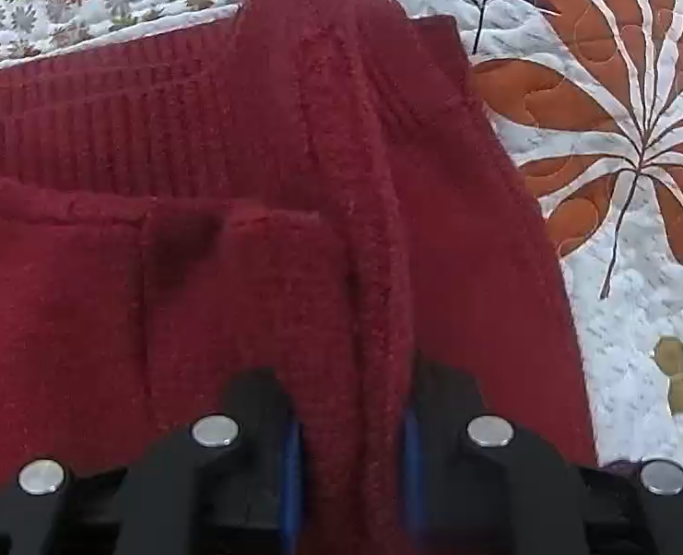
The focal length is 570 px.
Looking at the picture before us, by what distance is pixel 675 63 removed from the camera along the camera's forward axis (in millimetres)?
212

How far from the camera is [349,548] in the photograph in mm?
97

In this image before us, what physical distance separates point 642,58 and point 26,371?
26.5 cm

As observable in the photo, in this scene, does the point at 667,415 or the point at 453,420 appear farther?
the point at 667,415

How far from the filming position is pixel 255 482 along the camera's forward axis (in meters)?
0.079

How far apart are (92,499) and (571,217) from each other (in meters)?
0.195

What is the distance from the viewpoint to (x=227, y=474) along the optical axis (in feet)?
0.260

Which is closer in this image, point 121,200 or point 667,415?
point 121,200

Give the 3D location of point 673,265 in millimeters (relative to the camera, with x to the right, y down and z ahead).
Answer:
(142, -1, 216)

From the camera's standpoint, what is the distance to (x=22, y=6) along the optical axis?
187 mm

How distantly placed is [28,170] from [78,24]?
0.071m

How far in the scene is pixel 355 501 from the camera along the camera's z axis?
9.6 cm

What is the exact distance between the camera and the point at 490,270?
197 mm

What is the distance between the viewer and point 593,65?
0.208m

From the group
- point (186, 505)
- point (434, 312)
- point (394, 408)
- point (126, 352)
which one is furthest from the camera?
point (434, 312)

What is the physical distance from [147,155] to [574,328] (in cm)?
16.1

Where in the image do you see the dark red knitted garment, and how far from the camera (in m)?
(53, 320), 0.155 m

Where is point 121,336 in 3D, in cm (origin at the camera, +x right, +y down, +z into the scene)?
(-6.3, 1.9, 15.6)
